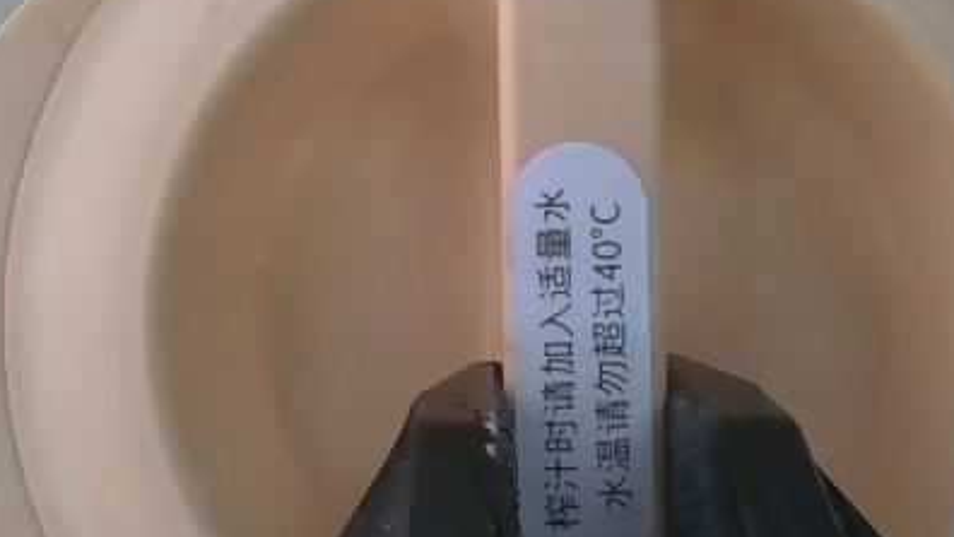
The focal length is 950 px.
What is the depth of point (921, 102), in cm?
10.4
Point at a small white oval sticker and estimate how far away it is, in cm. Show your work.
Pixel: (579, 203)
Opposite edges: (515, 362), (650, 357)
Span in the image = √((650 − 515)² + (362 − 357)²) = 135 px
Actual span ≈ 1.2 cm
Distance from the camera = focal length × actual span / span in the image = 950 × 1.2 / 135 = 8.4 cm
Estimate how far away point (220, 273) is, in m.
0.109
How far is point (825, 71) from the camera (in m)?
0.110
